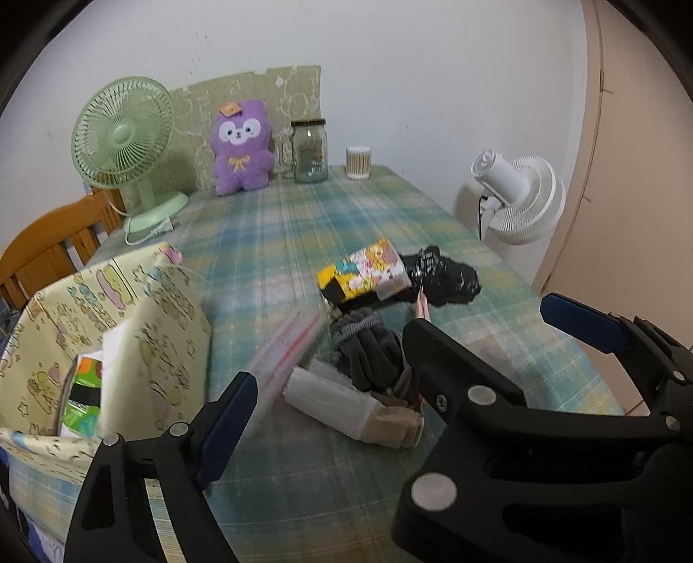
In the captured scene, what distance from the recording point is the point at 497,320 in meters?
0.236

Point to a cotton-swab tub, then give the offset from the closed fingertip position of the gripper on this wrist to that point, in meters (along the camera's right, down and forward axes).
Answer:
[358, 162], offset (0.021, -0.338, 0.387)

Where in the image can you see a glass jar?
[310,151]

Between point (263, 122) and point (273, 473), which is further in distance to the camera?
point (263, 122)

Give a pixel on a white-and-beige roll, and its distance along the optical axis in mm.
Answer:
[347, 403], 161 mm

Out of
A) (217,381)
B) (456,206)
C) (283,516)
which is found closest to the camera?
(283,516)

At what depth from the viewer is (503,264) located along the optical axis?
0.307 metres

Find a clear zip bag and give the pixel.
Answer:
(290, 347)

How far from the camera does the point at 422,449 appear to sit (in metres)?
0.152

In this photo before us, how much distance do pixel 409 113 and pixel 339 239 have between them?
49.8 centimetres

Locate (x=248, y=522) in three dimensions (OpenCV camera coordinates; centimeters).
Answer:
(-6.1, 13.3, 11.2)

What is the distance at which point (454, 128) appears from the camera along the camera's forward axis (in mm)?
604

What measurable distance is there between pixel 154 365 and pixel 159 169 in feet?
2.110

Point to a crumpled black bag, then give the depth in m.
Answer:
[442, 277], 0.238 m

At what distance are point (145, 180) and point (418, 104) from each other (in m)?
0.685

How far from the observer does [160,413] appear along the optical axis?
0.102 m

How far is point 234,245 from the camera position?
33.9cm

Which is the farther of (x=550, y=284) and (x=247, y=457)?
(x=550, y=284)

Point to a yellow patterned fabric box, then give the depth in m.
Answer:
[165, 312], 0.134 m

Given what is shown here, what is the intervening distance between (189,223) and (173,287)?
337 mm

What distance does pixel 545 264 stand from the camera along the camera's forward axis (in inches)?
40.45

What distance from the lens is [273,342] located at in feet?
0.594

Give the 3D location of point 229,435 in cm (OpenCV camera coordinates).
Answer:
(-4.2, 4.6, 7.8)
